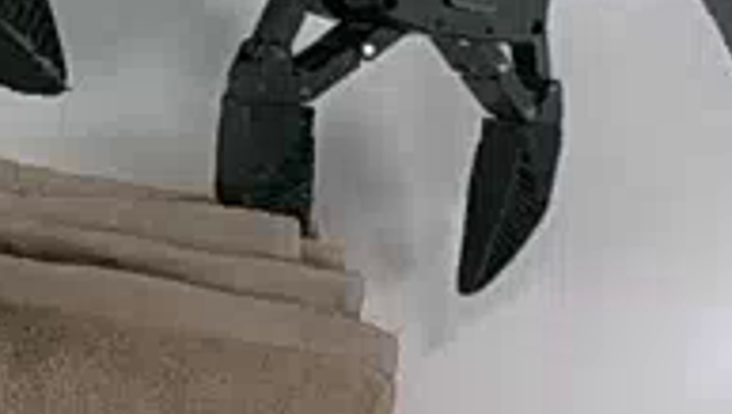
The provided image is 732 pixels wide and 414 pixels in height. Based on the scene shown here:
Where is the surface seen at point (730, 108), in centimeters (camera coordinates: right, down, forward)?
(26.8, -7.2, 60.7)

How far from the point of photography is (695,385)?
47.5 centimetres

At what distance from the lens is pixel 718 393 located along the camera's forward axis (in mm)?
486

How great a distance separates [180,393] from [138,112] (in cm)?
12.0

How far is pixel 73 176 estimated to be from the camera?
29.6 centimetres

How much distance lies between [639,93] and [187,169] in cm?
32.9

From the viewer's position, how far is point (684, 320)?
0.49 meters

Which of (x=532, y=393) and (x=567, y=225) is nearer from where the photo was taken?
(x=532, y=393)

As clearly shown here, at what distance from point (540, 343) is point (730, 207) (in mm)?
229

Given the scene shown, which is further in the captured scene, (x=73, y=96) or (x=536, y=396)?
(x=536, y=396)

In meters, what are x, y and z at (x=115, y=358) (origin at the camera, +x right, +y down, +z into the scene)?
(-0.081, 0.050, 0.266)

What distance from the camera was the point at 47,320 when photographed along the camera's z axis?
0.26 metres

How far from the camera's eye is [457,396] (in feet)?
1.23

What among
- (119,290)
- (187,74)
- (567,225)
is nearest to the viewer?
(119,290)

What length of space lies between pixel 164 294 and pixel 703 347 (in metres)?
0.35

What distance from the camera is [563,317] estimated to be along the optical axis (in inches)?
16.97

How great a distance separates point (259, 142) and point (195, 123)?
0.179 feet

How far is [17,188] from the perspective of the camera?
28.3 cm

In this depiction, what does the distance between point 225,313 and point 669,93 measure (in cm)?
39.7

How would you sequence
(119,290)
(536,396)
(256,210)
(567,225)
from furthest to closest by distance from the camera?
1. (567,225)
2. (536,396)
3. (256,210)
4. (119,290)

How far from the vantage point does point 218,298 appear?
28.3 centimetres

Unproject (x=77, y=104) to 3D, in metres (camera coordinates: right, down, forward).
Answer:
(-0.110, -0.038, 0.321)
